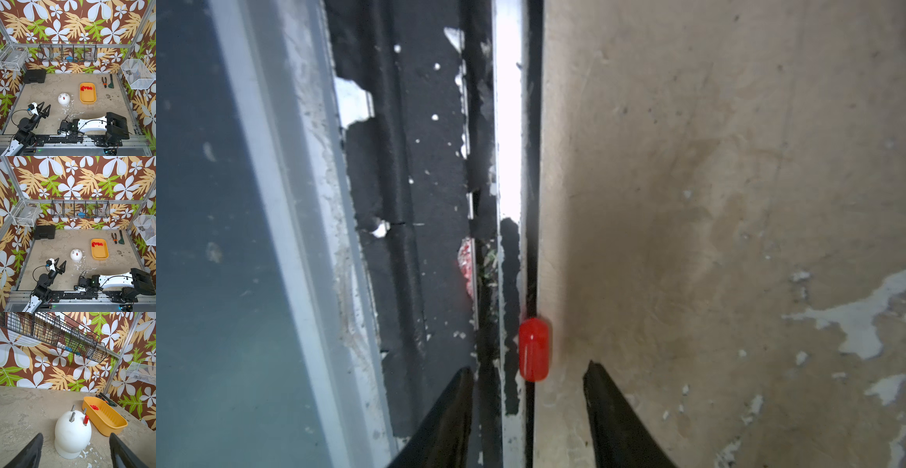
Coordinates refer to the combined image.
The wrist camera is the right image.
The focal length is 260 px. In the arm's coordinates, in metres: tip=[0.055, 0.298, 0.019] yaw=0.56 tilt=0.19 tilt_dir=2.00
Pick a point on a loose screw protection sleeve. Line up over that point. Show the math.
Loose screw protection sleeve: at (533, 349)
Going straight down, the gripper lands at: (530, 365)
Offset right in the image ≈ 0.001 m
Offset up in the image ≈ 0.007 m
Image right, in the arm's axes = (cos(yaw), sin(yaw)) = (cos(0.56), sin(0.56)) = (0.847, 0.531)
Image up, in the arm's axes = (-sin(yaw), cos(yaw)) = (-0.531, 0.847)
Move = offset right * image right + offset up * image up = 0.001 * (0.847, 0.531) + 0.007 * (-0.531, 0.847) = (-0.003, 0.006) m
New position = tip + move = (0.055, 0.298) + (-0.003, 0.006) = (0.052, 0.304) m
Distance to move = sqrt((-0.003)^2 + 0.006^2) = 0.007 m
Lined up already (within 0.02 m)? 0.007 < 0.02, so yes
